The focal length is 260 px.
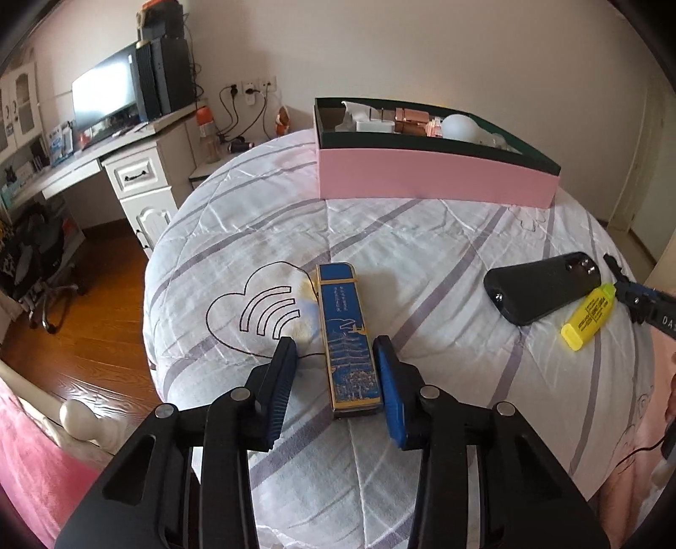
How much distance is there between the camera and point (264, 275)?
0.149 meters

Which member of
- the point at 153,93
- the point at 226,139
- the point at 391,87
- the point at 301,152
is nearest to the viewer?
the point at 301,152

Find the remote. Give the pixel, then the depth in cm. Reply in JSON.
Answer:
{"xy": [542, 287], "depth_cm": 13.3}

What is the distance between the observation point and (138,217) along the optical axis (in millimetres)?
860

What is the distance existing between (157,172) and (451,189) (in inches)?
38.11

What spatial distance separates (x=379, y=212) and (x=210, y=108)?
1330mm

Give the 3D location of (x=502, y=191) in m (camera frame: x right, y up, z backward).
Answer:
(0.175, 0.089, -0.215)

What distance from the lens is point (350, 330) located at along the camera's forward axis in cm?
11.0

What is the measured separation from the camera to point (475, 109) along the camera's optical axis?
108.3cm

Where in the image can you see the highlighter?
(589,315)

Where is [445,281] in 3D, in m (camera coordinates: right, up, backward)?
(0.069, -0.002, -0.148)

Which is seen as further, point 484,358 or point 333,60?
point 333,60

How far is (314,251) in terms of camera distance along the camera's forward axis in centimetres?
16.5

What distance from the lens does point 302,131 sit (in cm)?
36.7

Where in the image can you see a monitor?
(105, 95)

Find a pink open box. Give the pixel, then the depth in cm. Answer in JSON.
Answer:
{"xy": [435, 178], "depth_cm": 20.6}

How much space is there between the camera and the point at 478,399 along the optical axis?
3.76 inches

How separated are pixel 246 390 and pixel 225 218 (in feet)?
0.510

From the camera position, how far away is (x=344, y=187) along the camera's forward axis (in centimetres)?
21.0

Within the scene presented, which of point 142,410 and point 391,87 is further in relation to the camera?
point 391,87

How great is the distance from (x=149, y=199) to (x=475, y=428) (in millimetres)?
1132
